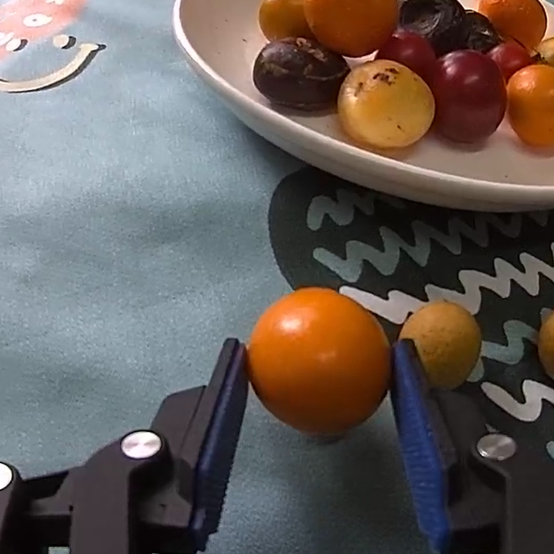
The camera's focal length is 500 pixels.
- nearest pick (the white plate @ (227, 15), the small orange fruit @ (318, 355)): the small orange fruit
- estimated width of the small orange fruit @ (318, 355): 1.4 inches
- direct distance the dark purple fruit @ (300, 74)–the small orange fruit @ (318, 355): 5.1 inches
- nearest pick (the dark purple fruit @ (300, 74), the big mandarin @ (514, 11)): the dark purple fruit
